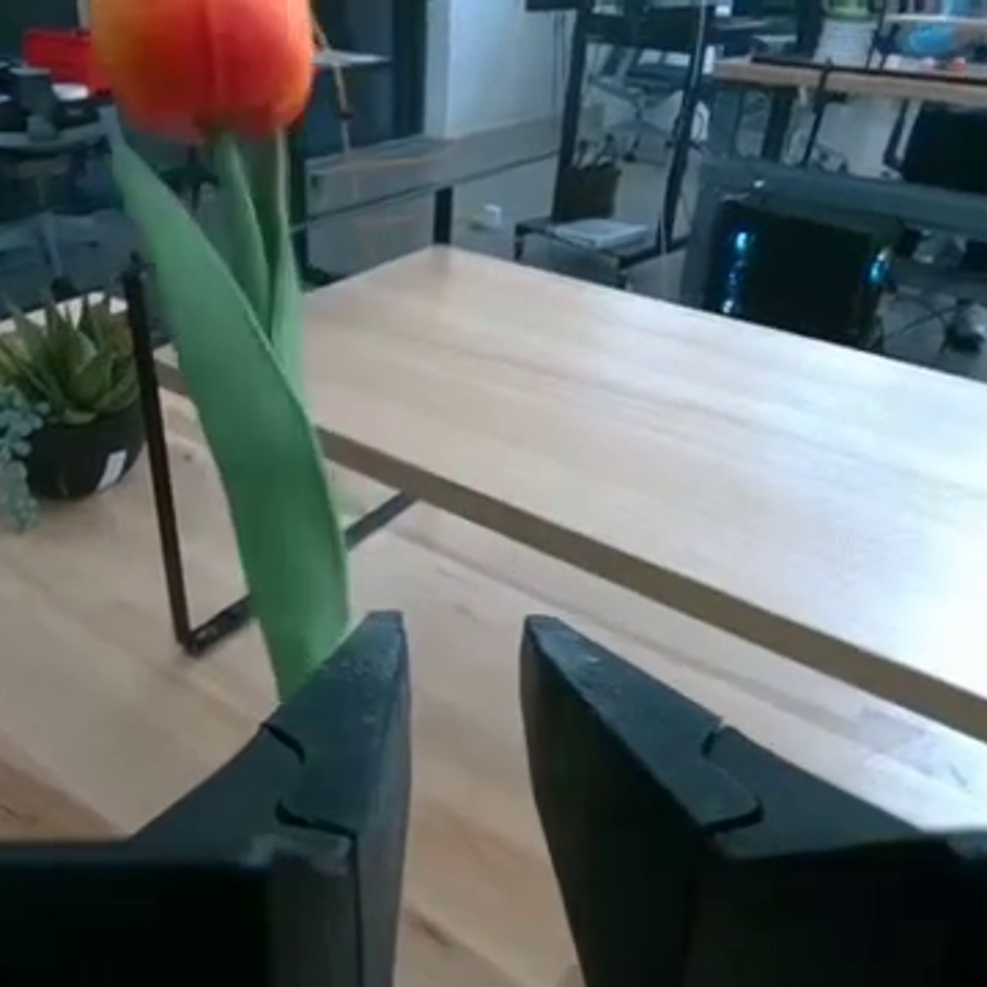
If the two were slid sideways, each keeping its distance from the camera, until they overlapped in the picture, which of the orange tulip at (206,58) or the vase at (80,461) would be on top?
the orange tulip
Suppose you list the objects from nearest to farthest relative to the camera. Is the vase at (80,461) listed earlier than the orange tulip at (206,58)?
no
